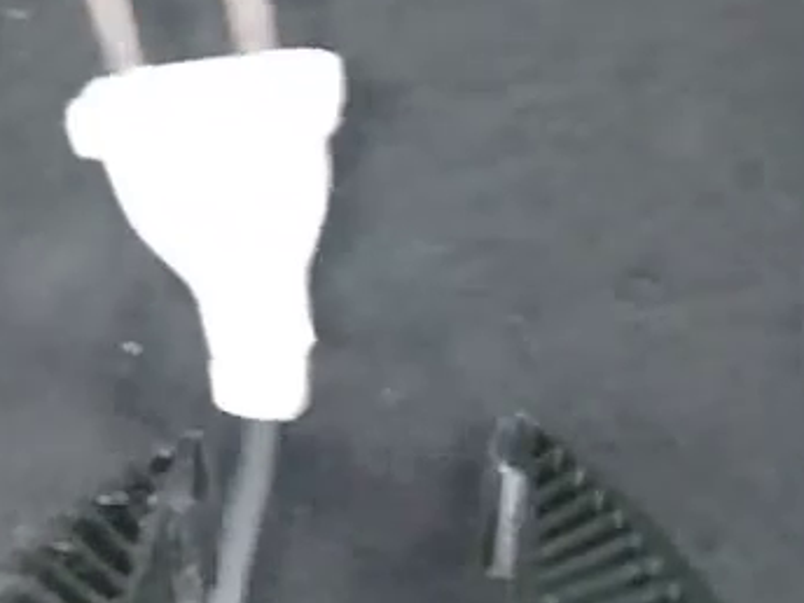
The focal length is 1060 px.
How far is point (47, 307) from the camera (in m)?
0.122
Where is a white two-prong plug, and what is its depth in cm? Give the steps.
Location: (213, 143)
Edge pixels: (104, 164), (330, 173)
Span in pixels = √((330 - 104)² + (173 - 164)²) = 226 px
True span ≈ 2.3 cm
Distance = focal length × true span / span in pixels = 1060 × 2.3 / 226 = 10.8 cm
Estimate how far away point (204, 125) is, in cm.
10.7
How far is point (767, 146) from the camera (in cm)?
11.0
